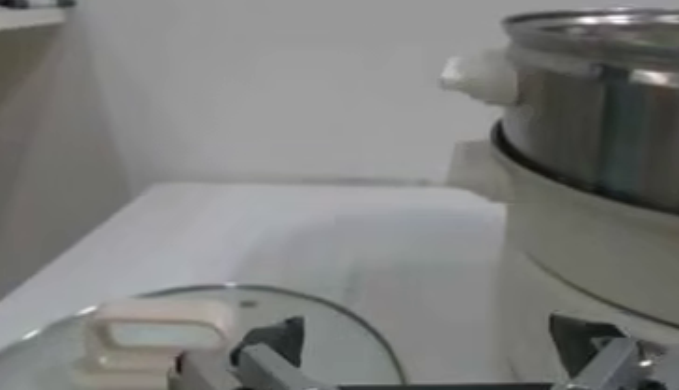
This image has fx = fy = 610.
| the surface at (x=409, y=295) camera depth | 50.3 centimetres |
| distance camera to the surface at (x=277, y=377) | 17.2 centimetres |
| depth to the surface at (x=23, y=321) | 49.1 centimetres |
